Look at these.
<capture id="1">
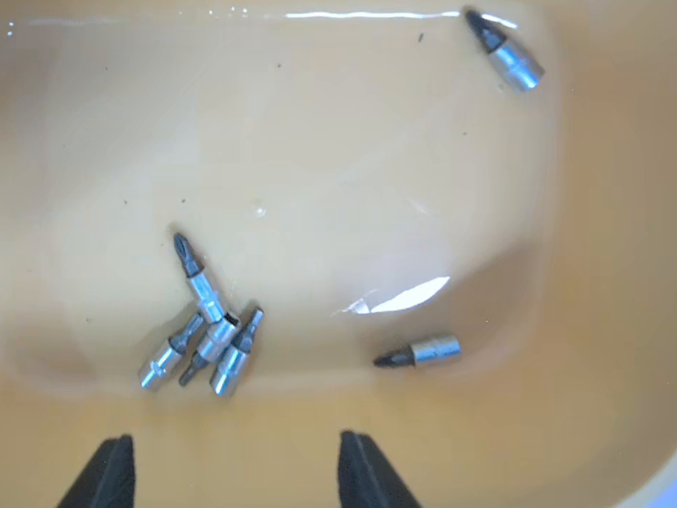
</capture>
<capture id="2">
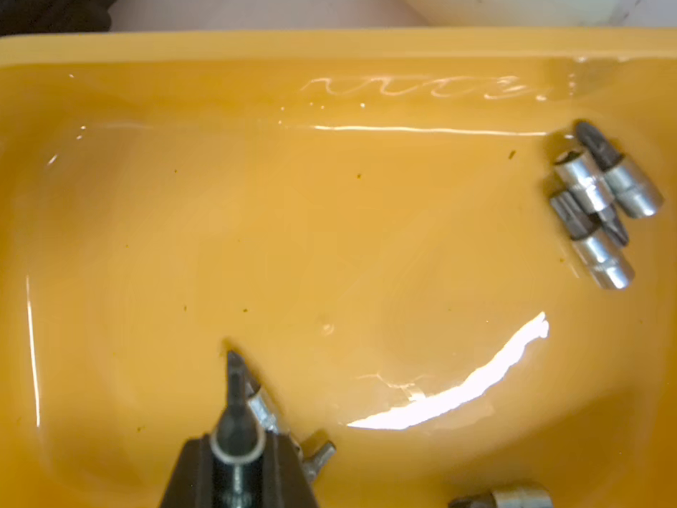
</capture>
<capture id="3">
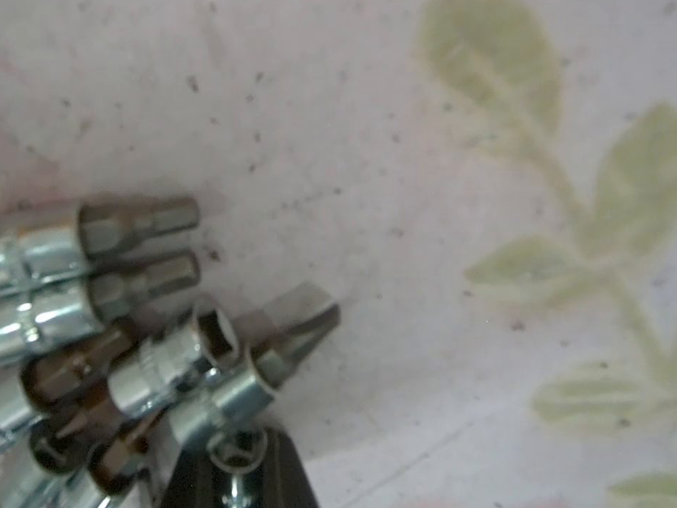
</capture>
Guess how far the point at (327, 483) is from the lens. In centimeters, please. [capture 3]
around 11 centimetres
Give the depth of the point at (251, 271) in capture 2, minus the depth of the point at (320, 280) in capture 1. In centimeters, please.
-3 centimetres
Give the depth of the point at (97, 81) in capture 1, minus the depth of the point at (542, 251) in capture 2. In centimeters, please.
-3 centimetres
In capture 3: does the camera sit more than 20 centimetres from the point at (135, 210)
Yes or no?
no
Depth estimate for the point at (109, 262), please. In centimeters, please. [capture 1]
around 17 centimetres
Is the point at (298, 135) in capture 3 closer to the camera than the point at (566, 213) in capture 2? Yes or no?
yes
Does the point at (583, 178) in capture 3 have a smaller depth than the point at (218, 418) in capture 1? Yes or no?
yes
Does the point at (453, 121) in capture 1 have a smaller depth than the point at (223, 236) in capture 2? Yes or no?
no
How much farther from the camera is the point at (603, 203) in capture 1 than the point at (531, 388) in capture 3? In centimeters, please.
9 centimetres
